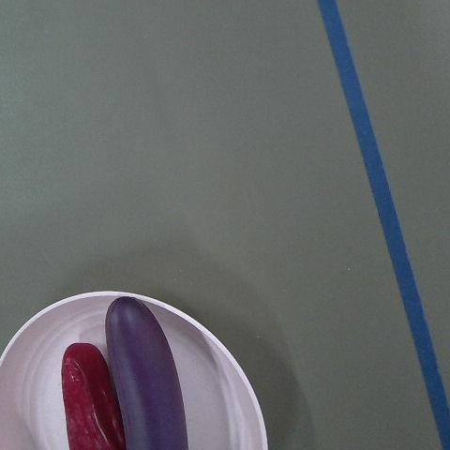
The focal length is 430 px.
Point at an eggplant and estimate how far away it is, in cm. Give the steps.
Location: (141, 356)
Endpoints: (115, 381), (175, 368)
Span in pixels = sqrt((175 - 115)^2 + (381 - 368)^2) = 61 px
Real span: about 3.8 cm
Depth = focal length * real span / span in pixels = 430 * 3.8 / 61 = 26.8 cm
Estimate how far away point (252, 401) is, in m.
0.266
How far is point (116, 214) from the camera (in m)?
0.310
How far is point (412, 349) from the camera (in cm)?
27.1
